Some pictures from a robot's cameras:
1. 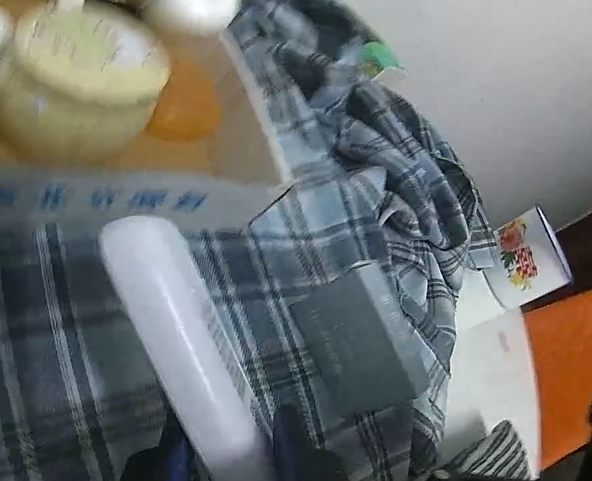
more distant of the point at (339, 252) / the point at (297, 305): The point at (339, 252).
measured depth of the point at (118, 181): 13 cm.
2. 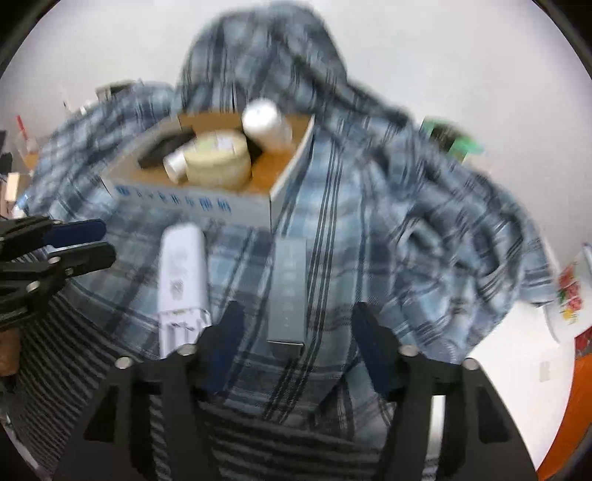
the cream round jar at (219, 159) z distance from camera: 20 cm.
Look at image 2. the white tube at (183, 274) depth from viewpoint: 16 cm.
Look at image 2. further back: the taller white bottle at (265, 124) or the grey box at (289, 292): The taller white bottle.
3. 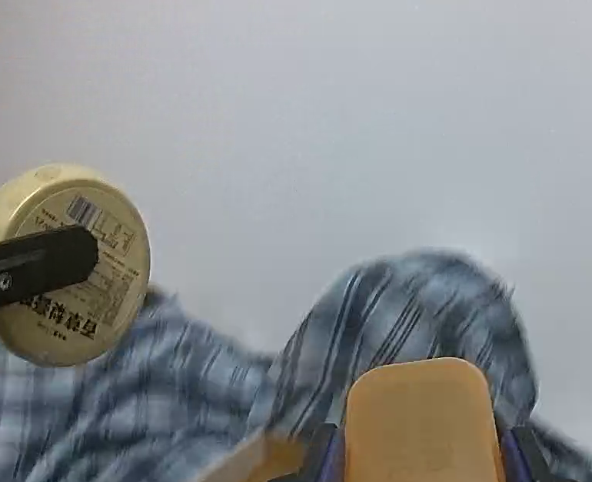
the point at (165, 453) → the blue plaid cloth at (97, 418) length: 9 cm.
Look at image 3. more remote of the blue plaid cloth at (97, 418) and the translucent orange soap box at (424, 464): The blue plaid cloth.
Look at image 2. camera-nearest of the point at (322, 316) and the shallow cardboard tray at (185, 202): The point at (322, 316).
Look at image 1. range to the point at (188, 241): 17 cm.
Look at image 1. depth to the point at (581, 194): 201 cm.
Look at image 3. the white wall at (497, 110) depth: 52 cm.
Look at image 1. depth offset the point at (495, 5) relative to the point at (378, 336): 45 cm.
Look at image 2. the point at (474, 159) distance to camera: 26 cm.
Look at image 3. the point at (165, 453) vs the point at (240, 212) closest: The point at (165, 453).
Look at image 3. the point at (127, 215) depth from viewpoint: 17 cm.
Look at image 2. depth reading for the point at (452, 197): 20 cm.
